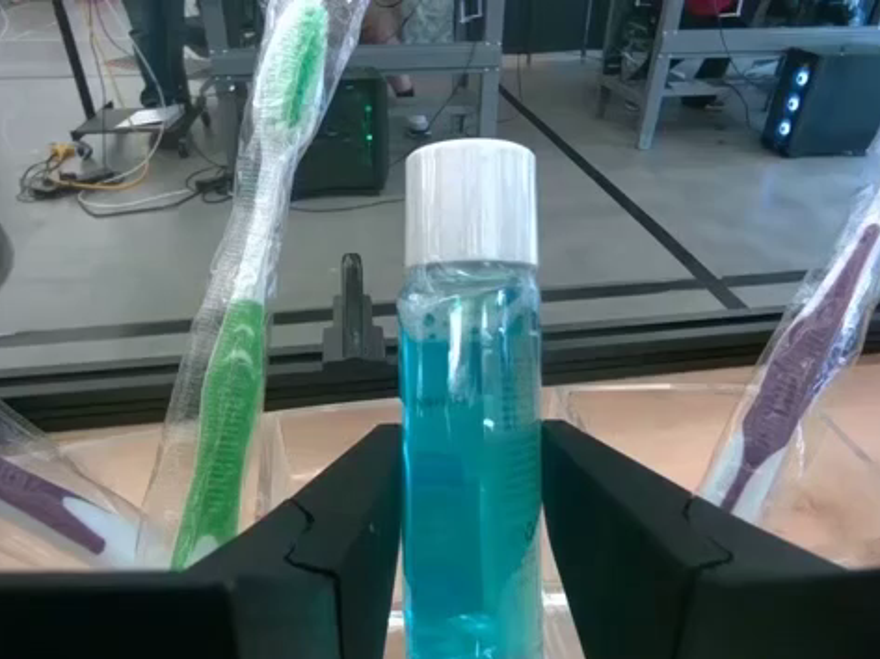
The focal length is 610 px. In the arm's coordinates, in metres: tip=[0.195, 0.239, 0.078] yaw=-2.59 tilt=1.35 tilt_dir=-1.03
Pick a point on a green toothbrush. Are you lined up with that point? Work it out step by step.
Green toothbrush: at (246, 317)
Going straight down, the gripper lands at: (476, 445)
Offset right in the picture ~ -0.046 m
Offset up in the picture ~ 0.026 m
Picture right, in the arm's axes = (cos(yaw), sin(yaw)) = (cos(-2.59), sin(-2.59)) = (-0.852, -0.524)
Picture up, in the arm's axes = (-sin(yaw), cos(yaw)) = (0.524, -0.852)
Move = offset right * picture right + offset up * picture up = -0.046 * (-0.852, -0.524) + 0.026 * (0.524, -0.852) = (0.053, 0.002) m
New position = tip + move = (0.195, 0.239) + (0.053, 0.002) = (0.248, 0.241) m
Distance to move = sqrt(0.053**2 + 0.002**2) = 0.053 m
Lined up (within 0.02 m)? 0.053 >= 0.02, so no
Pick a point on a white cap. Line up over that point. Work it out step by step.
White cap: at (471, 205)
Going straight down, the gripper lands at: (476, 445)
Offset right in the picture ~ -0.003 m
Offset up in the picture ~ 0.008 m
Picture right, in the arm's axes = (cos(yaw), sin(yaw)) = (cos(-2.59), sin(-2.59)) = (-0.852, -0.524)
Picture up, in the arm's axes = (-sin(yaw), cos(yaw)) = (0.524, -0.852)
Move = offset right * picture right + offset up * picture up = -0.003 * (-0.852, -0.524) + 0.008 * (0.524, -0.852) = (0.007, -0.005) m
New position = tip + move = (0.195, 0.239) + (0.007, -0.005) = (0.202, 0.234) m
Distance to move = sqrt(0.007**2 + (-0.005)**2) = 0.009 m
Lined up before the move (within 0.02 m)? 0.009 < 0.02, so yes
